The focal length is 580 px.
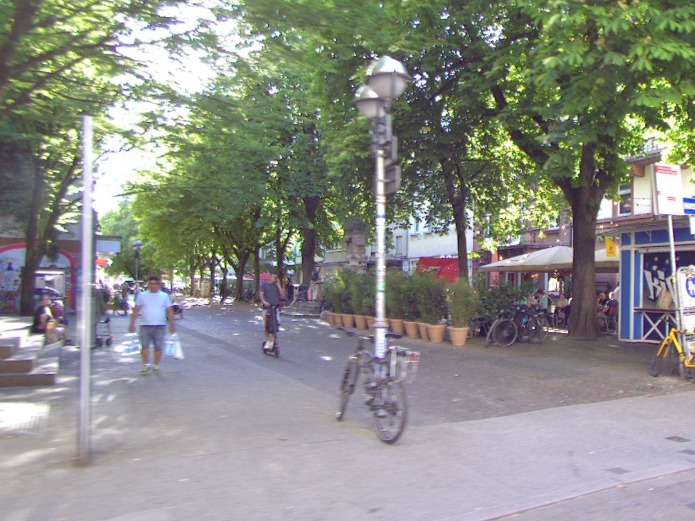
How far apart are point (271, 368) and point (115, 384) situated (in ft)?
8.81

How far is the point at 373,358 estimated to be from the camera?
244 inches

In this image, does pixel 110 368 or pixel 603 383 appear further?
pixel 110 368

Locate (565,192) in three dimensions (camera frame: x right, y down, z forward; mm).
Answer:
(6394, -1913, 16555)

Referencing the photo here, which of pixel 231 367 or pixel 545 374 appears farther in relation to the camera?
pixel 231 367

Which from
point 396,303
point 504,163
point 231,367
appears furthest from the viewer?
point 504,163

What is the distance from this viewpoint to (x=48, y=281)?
24213mm

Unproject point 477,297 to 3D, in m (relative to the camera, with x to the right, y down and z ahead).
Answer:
(3.51, 0.96, 15.38)

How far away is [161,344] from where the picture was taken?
36.0 ft

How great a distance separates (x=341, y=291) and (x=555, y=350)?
35.9ft

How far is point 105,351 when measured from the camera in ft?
43.3

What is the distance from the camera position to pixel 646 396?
751cm

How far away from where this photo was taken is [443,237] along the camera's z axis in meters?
44.9

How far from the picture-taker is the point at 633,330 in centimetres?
1448

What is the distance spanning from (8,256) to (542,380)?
28381mm

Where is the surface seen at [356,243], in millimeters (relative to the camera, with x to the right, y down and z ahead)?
(554, -840, 30732)

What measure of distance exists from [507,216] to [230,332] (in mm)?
14682

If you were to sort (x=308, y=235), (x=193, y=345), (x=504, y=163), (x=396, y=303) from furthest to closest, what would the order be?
(x=308, y=235)
(x=504, y=163)
(x=396, y=303)
(x=193, y=345)

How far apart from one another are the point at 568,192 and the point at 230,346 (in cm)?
1023

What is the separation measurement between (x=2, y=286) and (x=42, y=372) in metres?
23.6

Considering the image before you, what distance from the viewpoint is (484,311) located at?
15599 mm

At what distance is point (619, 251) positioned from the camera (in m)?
14.7

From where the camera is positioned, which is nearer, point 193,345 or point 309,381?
point 309,381
